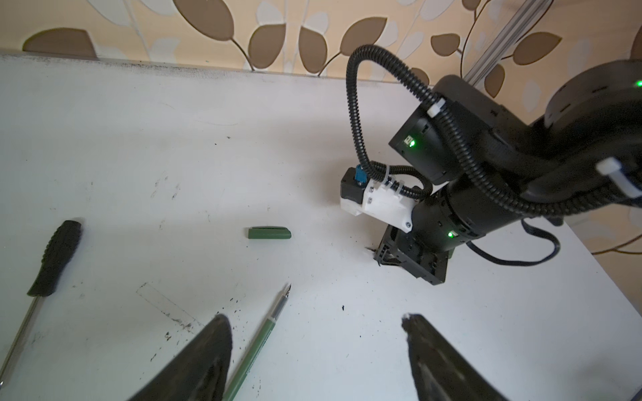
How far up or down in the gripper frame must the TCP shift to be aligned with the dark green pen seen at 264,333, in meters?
0.151 down

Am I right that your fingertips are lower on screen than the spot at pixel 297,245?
yes

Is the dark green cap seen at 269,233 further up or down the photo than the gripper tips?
up

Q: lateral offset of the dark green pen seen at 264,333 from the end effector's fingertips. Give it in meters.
0.061 to the left

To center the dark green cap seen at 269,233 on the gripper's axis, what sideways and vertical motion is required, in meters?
0.067 to the left, 0.089 down

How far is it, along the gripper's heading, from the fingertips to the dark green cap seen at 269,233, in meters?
0.195

